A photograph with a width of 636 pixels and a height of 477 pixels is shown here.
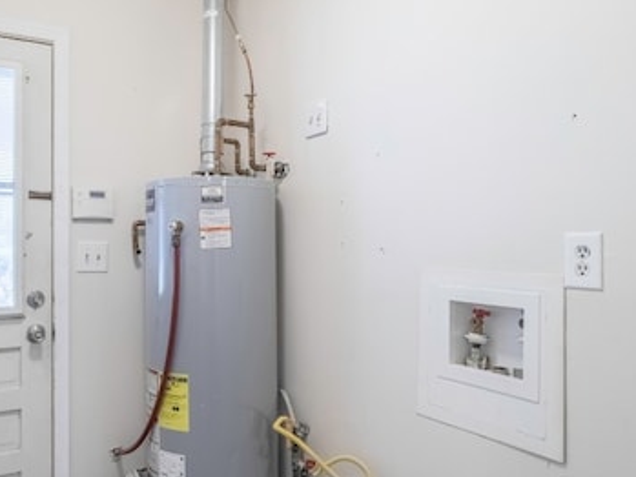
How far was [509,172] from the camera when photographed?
1404 millimetres

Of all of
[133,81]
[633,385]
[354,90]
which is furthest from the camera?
[133,81]

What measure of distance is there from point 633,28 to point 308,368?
1414mm

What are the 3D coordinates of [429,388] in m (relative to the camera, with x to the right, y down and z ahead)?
(0.31, 0.43, 1.58)

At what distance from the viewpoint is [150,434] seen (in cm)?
189

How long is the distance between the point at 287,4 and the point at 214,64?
14.7 inches

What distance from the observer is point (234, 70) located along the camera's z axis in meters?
2.40

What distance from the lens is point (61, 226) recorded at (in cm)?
194

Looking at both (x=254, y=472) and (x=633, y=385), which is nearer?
(x=633, y=385)

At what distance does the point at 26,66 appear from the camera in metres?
1.88

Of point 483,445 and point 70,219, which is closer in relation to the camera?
point 483,445

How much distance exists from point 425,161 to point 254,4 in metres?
1.22

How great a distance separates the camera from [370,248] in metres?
1.77

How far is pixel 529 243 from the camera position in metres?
1.37

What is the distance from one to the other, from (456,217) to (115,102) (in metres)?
1.44

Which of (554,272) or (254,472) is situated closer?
(554,272)

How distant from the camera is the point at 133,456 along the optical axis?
211 cm

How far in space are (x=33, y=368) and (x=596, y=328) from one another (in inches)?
71.7

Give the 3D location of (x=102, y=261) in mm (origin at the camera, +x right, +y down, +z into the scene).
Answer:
(-886, 94, 2047)

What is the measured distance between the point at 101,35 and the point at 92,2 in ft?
0.44

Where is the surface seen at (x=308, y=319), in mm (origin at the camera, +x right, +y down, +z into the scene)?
(-47, 309, 2017)

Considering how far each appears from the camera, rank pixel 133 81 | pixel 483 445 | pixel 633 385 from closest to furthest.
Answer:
1. pixel 633 385
2. pixel 483 445
3. pixel 133 81

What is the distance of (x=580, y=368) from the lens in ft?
4.17
